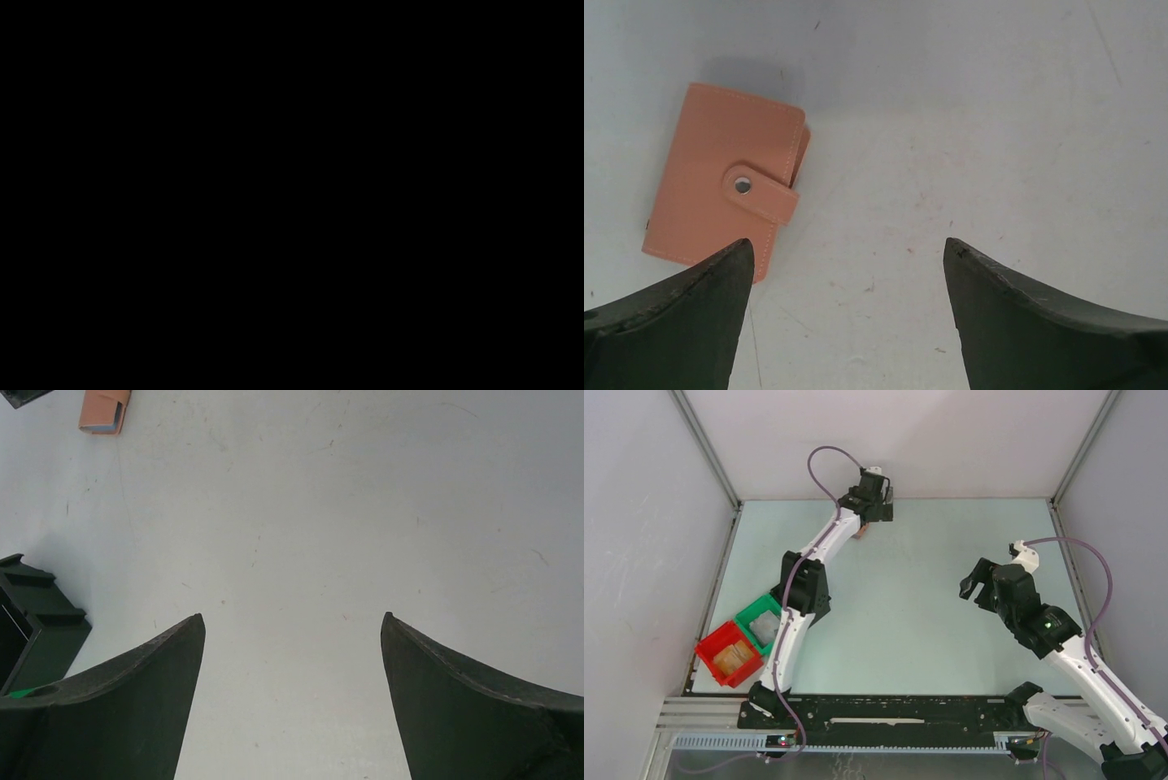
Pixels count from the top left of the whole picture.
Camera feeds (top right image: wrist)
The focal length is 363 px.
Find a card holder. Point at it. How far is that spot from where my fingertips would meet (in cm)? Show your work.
Where the fingertips would meet: pixel (848, 246), depth ≈ 14.9 cm
Card holder: pixel (720, 189), depth ≈ 20.4 cm
Ahead = object depth − fingertip depth = 20.4 − 14.9 = 5.5 cm
Right of the fingertips ≈ -7.2 cm
Down from the fingertips ≈ -2.6 cm
Straight-line distance = √(ahead² + right² + down²) = √(5.5² + (-7.2)² + (-2.6)²) = 9.4 cm
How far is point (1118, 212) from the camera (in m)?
0.239
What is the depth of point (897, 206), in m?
0.232
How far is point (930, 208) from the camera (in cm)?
23.3
